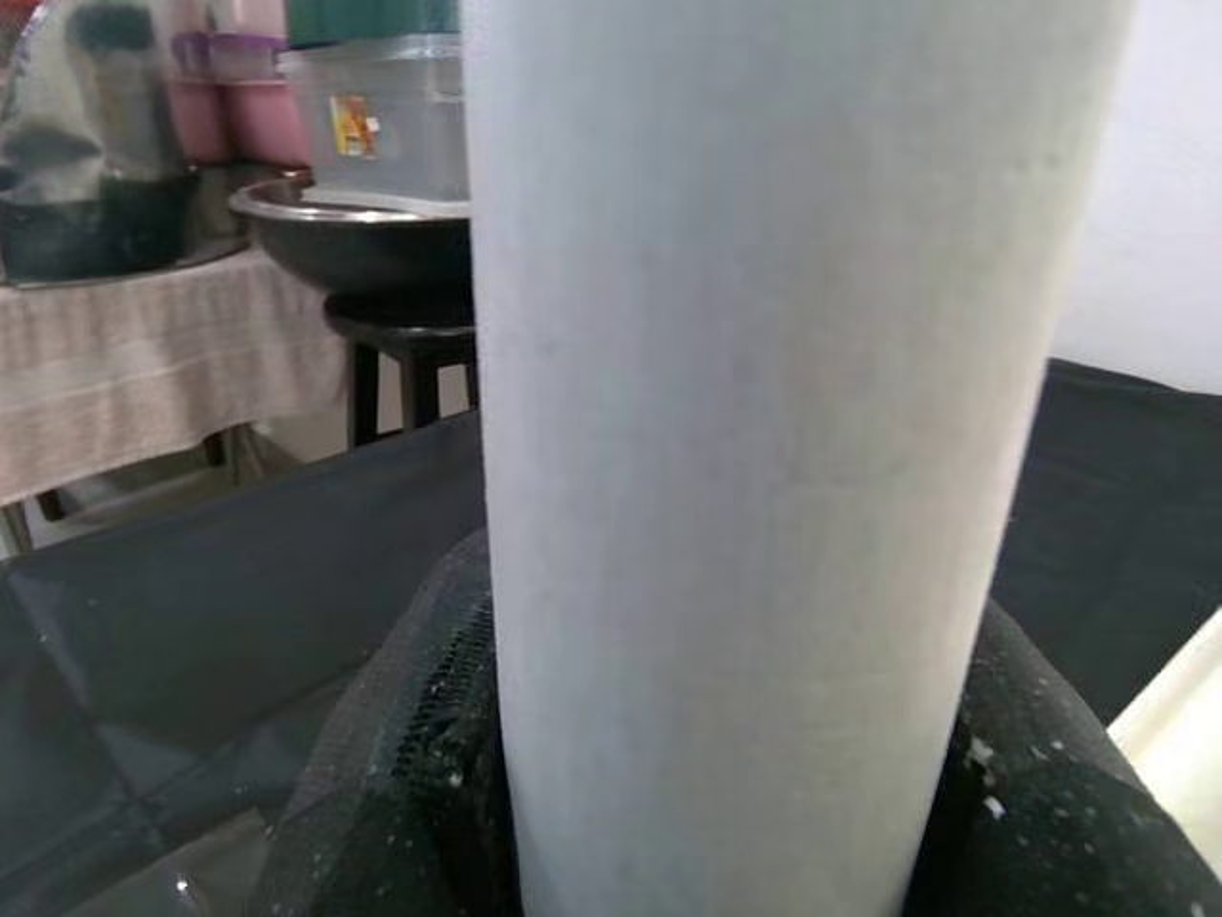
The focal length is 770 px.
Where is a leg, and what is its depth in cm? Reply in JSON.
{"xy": [764, 383], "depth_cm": 5.3}
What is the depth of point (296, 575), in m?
0.32
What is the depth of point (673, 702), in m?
0.05
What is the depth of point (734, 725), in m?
0.05
